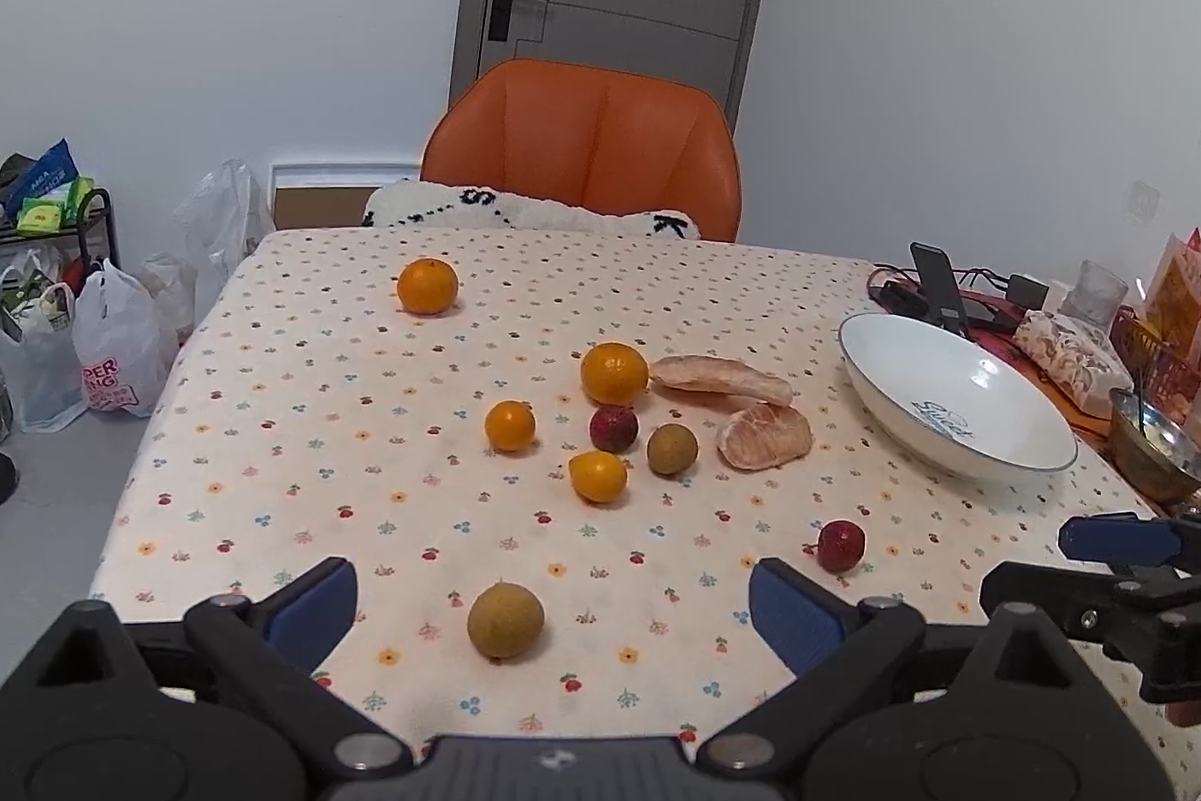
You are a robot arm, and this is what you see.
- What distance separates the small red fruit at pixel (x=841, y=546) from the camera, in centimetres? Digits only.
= 27.0
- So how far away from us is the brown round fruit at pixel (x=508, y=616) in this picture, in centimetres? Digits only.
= 21.5
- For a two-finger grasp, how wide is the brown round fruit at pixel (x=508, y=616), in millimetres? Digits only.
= 28
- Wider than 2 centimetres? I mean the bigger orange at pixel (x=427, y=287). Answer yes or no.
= Yes.
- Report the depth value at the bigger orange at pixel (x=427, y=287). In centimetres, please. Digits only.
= 42.1
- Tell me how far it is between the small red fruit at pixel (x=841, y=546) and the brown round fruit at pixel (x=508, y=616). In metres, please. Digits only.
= 0.159
